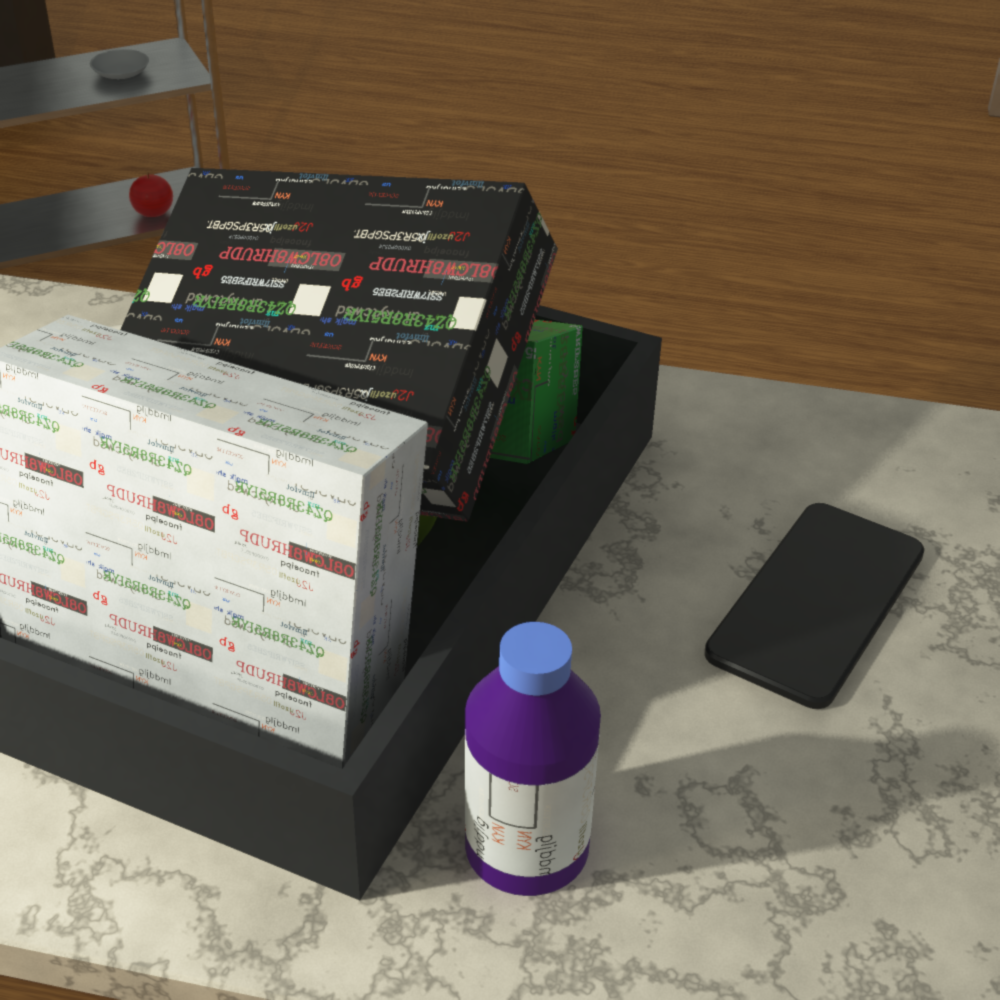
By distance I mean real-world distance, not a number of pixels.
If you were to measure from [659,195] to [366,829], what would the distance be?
6.668 feet

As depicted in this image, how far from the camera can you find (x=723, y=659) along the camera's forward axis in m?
0.814

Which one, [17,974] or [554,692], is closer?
[554,692]

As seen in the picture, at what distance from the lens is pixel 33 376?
70.8 cm

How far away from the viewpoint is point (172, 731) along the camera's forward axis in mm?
688

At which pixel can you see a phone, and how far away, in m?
(815, 605), 0.845 m

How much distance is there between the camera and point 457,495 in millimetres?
764

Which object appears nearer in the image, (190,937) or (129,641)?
(190,937)

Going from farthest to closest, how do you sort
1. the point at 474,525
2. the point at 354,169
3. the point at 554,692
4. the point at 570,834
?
the point at 354,169 → the point at 474,525 → the point at 570,834 → the point at 554,692

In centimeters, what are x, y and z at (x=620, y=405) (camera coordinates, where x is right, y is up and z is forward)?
(6.8, 5.4, 87.8)

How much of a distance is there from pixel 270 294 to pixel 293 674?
21.3 cm

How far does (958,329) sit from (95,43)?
173.9 centimetres

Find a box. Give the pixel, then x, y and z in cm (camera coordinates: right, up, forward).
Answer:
[207,532], at (-13.3, -1.5, 70.4)

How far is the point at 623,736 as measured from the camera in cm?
78.3

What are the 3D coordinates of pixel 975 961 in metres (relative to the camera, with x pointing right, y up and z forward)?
(0.211, -0.205, 0.687)

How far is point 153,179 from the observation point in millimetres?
2446

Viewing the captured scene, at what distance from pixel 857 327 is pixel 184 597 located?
173.3 centimetres

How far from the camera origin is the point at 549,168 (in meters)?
2.647

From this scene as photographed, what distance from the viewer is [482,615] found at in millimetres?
752
